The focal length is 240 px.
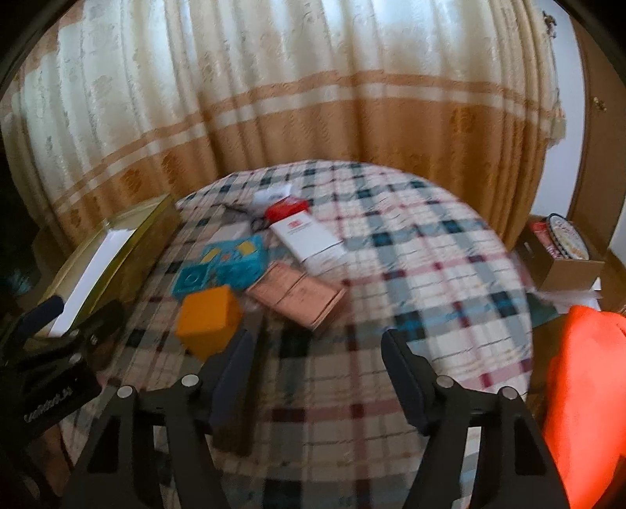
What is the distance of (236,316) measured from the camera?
0.161 meters

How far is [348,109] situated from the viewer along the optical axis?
0.426 metres

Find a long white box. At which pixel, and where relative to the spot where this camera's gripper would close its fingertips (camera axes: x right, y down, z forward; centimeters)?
(309, 239), offset (-0.7, -6.4, 8.4)

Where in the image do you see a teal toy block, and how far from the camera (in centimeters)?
(223, 266), 19.7 centimeters

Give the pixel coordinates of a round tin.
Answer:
(567, 251)

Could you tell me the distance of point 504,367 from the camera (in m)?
0.108

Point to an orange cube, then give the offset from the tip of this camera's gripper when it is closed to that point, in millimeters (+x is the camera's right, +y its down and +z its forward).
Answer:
(207, 321), offset (-71, -3, 13)

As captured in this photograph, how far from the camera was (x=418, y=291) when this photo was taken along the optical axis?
17.6 cm

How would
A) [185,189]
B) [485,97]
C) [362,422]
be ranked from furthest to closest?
[185,189] → [485,97] → [362,422]

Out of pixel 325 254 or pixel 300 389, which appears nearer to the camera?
pixel 300 389

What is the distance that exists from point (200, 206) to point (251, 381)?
1.138ft

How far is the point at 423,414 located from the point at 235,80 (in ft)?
1.918

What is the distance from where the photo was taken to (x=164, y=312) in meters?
0.207

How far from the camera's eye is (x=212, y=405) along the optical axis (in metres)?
0.062

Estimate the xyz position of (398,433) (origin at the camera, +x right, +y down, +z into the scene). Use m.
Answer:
(0.044, 0.087, 0.100)

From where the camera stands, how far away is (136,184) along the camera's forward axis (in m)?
0.546

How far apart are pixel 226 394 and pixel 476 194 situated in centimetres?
71.9

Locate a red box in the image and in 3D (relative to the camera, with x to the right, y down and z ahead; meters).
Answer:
(286, 208), at (-0.033, -0.068, 0.259)

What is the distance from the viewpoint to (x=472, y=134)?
1.546 feet

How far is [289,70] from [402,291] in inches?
18.82

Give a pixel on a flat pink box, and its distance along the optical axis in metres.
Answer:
(297, 298), 0.177 metres

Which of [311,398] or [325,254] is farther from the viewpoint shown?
[325,254]

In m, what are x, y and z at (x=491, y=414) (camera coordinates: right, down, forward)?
(0.054, 0.044, 0.049)
